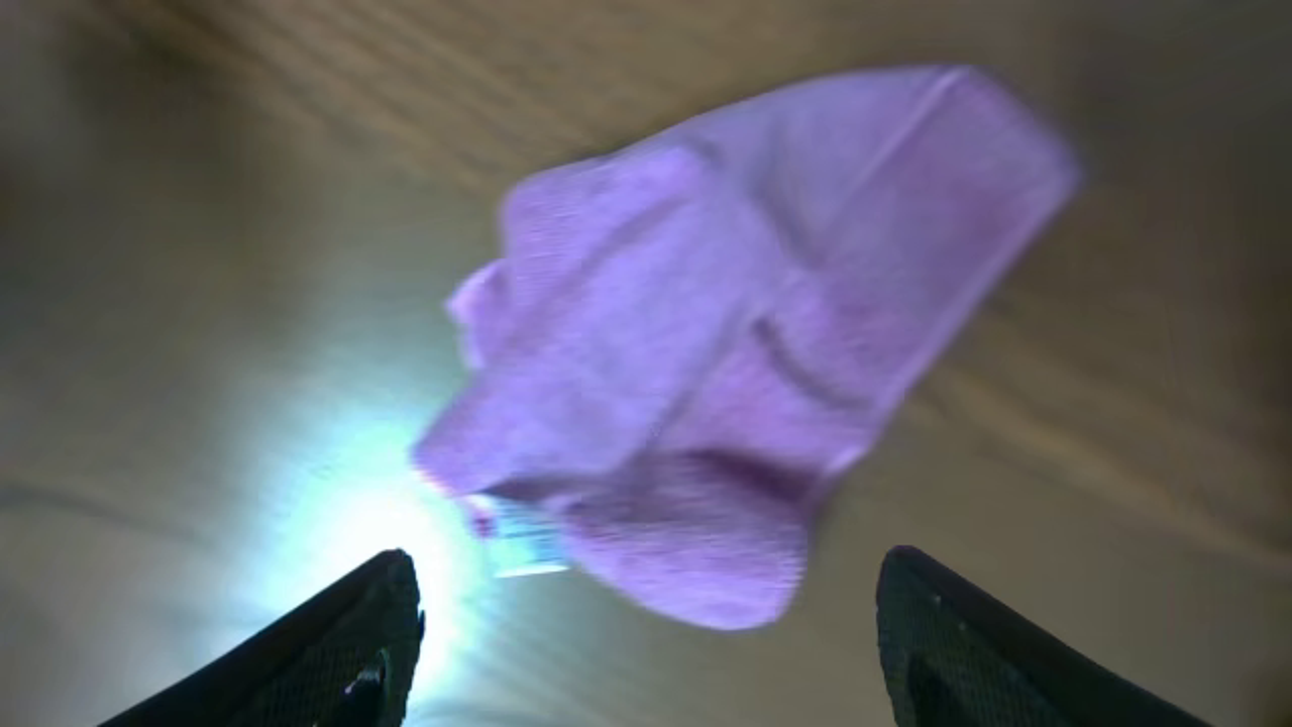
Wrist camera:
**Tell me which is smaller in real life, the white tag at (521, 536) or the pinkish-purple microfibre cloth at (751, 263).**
The white tag.

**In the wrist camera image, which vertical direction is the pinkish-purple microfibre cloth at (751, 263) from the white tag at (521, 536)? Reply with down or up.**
Up.

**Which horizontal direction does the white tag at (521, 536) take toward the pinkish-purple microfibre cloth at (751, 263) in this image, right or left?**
Right.

